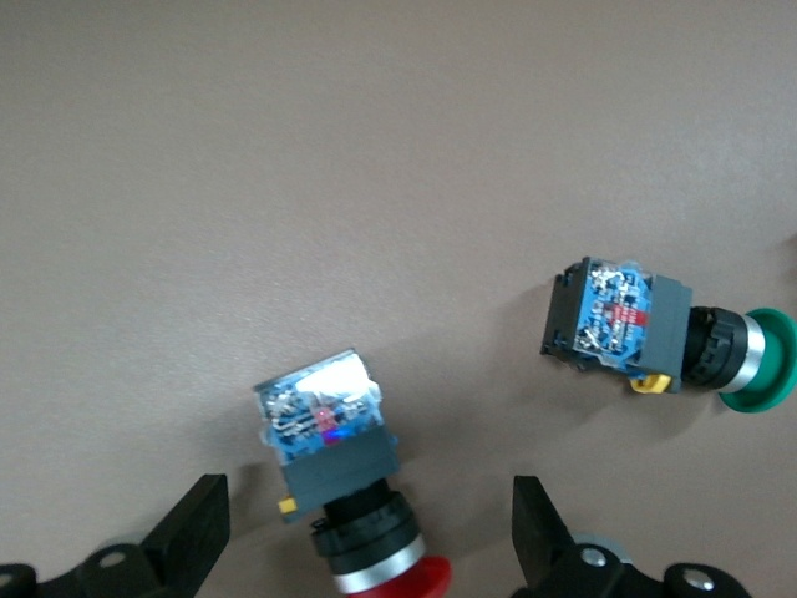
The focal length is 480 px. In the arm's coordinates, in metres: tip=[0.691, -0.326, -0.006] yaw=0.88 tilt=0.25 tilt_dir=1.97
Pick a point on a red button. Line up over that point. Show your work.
Red button: pixel (339, 479)
Going straight down, the gripper lands at: (372, 486)
Gap right in the image ≈ -0.011 m
Gap up in the image ≈ 0.007 m
Image right, in the arm's axes = (cos(yaw), sin(yaw)) = (cos(0.88), sin(0.88)) = (0.637, 0.771)
Image up, in the arm's axes = (-sin(yaw), cos(yaw)) = (-0.771, 0.637)
Move = gap right · image right + gap up · image up = -0.011 · (0.637, 0.771) + 0.007 · (-0.771, 0.637) = (-0.012, -0.004) m
New position = tip + move = (0.691, -0.326) + (-0.012, -0.004) = (0.679, -0.330) m
Length of the move = √((-0.012)² + (-0.004)²) = 0.013 m
Lined up to begin with (within 0.02 m)? 0.013 < 0.02, so yes
